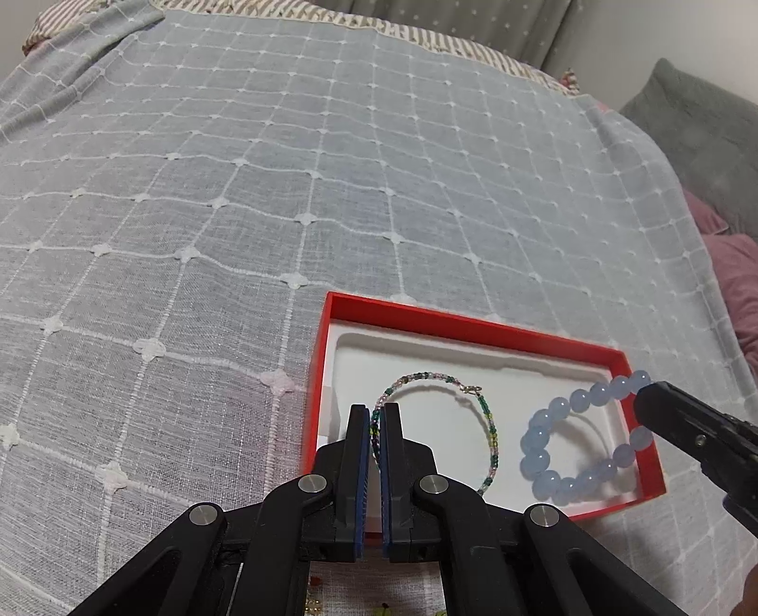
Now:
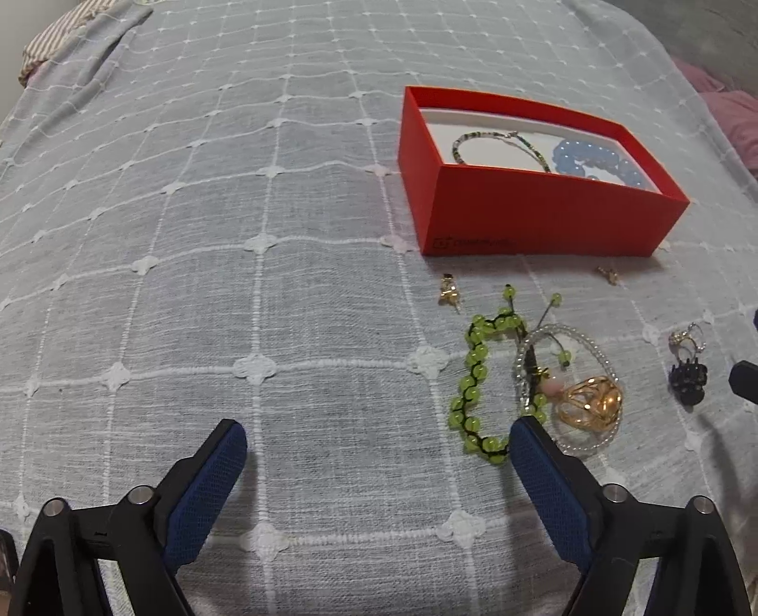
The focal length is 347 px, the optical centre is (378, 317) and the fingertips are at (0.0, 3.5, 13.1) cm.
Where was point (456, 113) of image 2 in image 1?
[405, 342]
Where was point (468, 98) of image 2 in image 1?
[426, 317]
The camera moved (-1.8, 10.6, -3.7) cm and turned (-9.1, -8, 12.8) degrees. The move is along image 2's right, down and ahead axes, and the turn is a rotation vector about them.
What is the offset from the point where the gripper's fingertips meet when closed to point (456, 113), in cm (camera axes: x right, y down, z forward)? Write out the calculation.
In image 1: (405, 342)
Lens distortion: too large to triangulate
Estimated depth ≈ 18.3 cm
Right of the camera ≈ 4.8 cm
Down from the camera ≈ -12.5 cm
From the fingertips = (right, down, depth) - fingertips = (4.8, -12.5, 18.3) - (0.0, 3.5, 13.1) = (4.8, -16.0, 5.2) cm
Is that point where the fingertips would close? no
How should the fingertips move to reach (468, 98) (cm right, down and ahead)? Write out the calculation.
In image 1: (426, 317)
Lens distortion: too large to triangulate
Estimated depth ≈ 18.0 cm
Right of the camera ≈ 5.6 cm
Down from the camera ≈ -13.7 cm
From the fingertips = (right, down, depth) - fingertips = (5.6, -13.7, 18.0) - (0.0, 3.5, 13.1) = (5.6, -17.2, 4.9) cm
Is that point where the fingertips would close? no
